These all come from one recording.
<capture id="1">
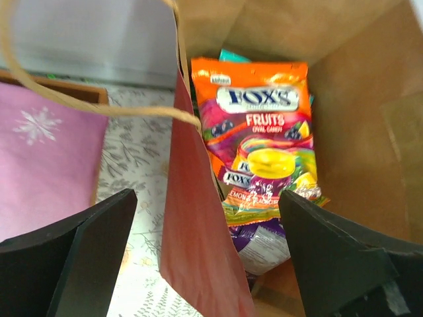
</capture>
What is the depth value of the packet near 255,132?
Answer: 25.8 centimeters
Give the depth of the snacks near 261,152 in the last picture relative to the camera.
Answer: 25.6 centimeters
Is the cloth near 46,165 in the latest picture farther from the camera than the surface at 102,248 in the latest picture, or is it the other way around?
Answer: The cloth near 46,165 in the latest picture
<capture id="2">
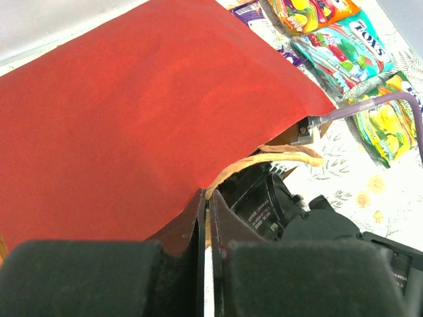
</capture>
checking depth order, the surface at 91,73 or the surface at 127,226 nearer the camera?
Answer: The surface at 127,226
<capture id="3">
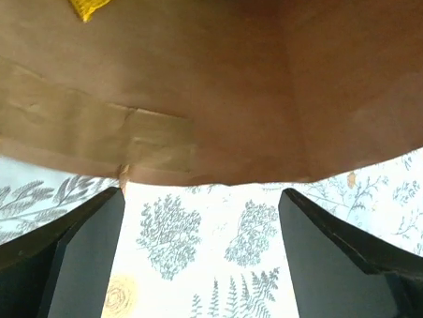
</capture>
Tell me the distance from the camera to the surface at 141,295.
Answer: 26.0 centimeters
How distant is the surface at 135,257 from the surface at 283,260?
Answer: 16.5 centimeters
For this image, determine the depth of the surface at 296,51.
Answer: 27.8 centimeters
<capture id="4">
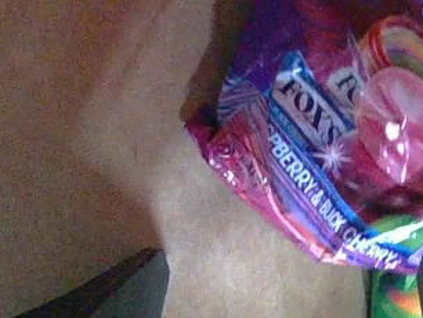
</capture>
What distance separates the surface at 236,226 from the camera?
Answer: 17.4 centimeters
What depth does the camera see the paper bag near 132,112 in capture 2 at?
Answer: 19.1 centimeters
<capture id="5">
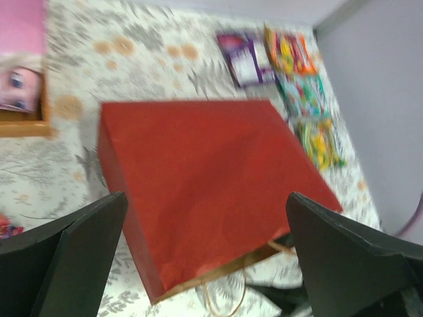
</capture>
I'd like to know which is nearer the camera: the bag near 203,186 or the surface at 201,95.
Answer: The bag near 203,186
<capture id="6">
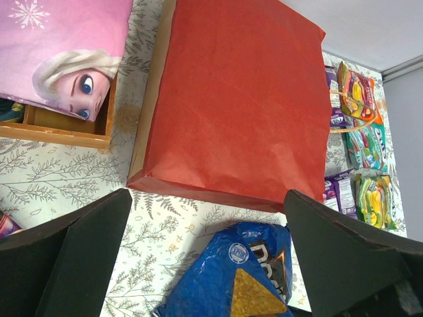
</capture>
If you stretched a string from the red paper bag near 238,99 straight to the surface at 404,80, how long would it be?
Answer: 72.3 centimeters
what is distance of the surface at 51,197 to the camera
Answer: 31.3 centimeters
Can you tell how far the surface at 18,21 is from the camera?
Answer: 25.1 centimeters
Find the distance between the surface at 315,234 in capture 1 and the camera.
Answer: 9.8 centimeters
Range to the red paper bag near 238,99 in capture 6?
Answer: 31.6 centimeters
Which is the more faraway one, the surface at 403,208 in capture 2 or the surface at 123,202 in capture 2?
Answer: The surface at 403,208 in capture 2
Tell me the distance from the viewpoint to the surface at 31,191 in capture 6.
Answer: 30.5 centimeters
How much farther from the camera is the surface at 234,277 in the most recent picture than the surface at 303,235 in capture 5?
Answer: 23.1 centimeters
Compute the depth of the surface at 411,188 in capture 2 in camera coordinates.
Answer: 45.3 centimeters
